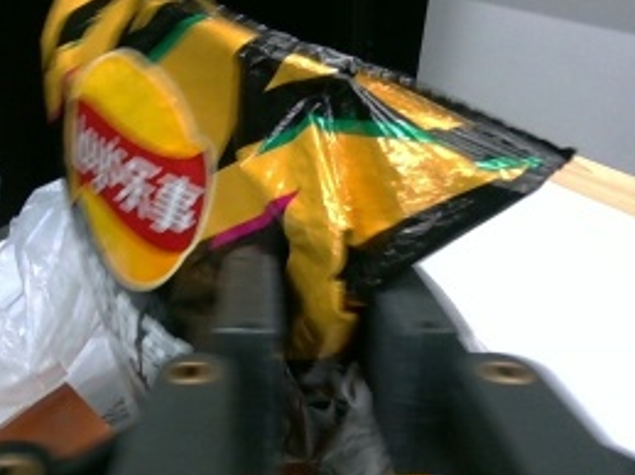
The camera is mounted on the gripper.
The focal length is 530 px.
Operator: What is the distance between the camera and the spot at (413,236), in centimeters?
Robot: The depth is 8.8 centimeters.
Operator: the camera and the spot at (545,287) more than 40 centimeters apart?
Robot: no
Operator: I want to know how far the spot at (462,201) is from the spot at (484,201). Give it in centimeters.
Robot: Around 0.3 centimeters.
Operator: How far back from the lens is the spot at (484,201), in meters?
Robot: I'd estimate 0.088 meters.
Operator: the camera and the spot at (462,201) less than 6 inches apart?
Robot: yes
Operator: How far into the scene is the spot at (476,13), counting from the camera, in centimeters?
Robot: It's about 143.5 centimeters away.
